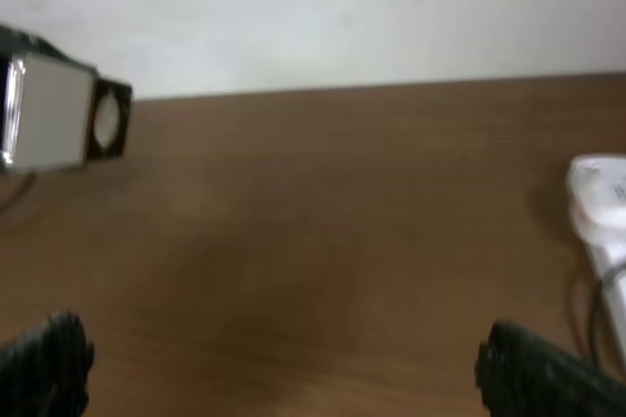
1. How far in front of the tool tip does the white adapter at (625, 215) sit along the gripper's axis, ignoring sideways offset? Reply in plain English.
About 18.8 cm.
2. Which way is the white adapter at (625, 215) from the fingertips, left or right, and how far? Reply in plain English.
About 23.8 cm right, I think.
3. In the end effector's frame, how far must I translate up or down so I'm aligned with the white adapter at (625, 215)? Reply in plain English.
It's 7.1 cm down in the gripper's frame.
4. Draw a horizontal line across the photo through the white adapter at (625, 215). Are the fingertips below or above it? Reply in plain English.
The fingertips appear below the white adapter at (625, 215) in the photo.
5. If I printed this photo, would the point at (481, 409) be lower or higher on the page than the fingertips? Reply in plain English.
In the photo, the point at (481, 409) appears lower than the fingertips.
